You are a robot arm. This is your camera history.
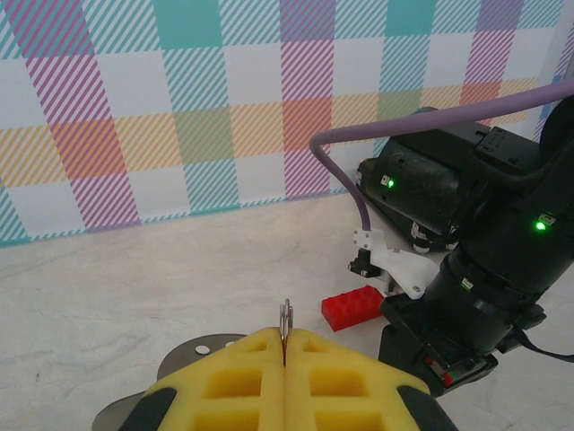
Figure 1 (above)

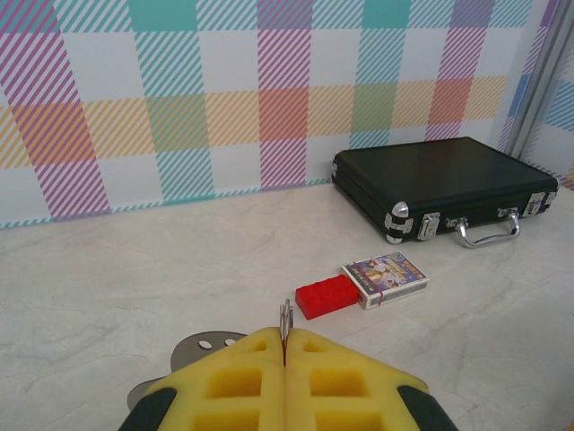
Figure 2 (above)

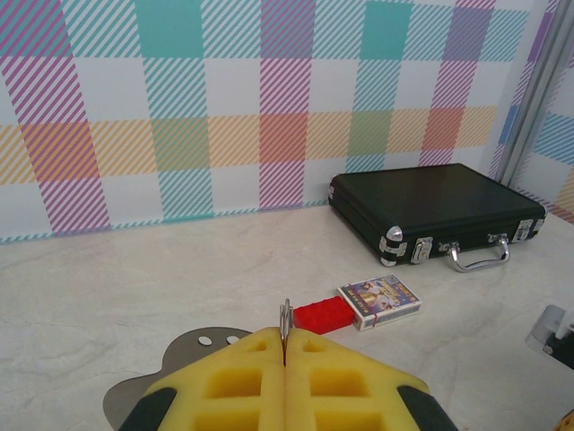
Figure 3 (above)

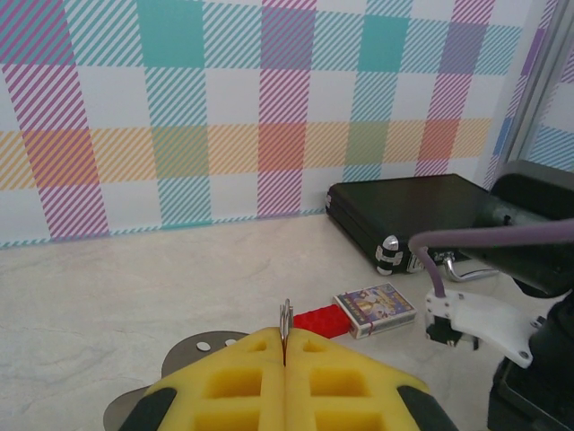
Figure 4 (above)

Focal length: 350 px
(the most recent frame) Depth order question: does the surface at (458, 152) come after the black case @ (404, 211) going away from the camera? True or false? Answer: true
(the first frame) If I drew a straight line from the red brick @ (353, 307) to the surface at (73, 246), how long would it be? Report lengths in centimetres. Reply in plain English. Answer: Straight-line distance, the red brick @ (353, 307) to the surface at (73, 246): 42.1 centimetres.
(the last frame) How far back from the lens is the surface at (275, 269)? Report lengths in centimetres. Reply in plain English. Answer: Judging by eye, the surface at (275, 269) is 51.6 centimetres from the camera.
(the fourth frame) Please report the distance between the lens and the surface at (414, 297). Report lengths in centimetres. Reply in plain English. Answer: The photo places the surface at (414, 297) at a depth of 47.7 centimetres.
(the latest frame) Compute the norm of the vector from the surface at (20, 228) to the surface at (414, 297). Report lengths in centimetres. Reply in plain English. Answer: The vector from the surface at (20, 228) to the surface at (414, 297) has a length of 60.7 centimetres.
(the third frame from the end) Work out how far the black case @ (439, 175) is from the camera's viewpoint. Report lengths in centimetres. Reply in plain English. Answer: From the lens, the black case @ (439, 175) is about 53.6 centimetres away.
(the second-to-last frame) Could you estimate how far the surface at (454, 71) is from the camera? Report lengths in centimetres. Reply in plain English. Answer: The z-distance from the camera to the surface at (454, 71) is 67.4 centimetres.
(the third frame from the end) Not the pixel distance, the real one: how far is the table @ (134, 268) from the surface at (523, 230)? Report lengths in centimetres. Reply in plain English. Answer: In the real scene, the table @ (134, 268) and the surface at (523, 230) are separated by 56.2 centimetres, point to point.
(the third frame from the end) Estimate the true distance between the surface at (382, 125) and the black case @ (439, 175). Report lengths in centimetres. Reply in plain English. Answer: As the crow flies, the surface at (382, 125) to the black case @ (439, 175) is 18.7 centimetres.
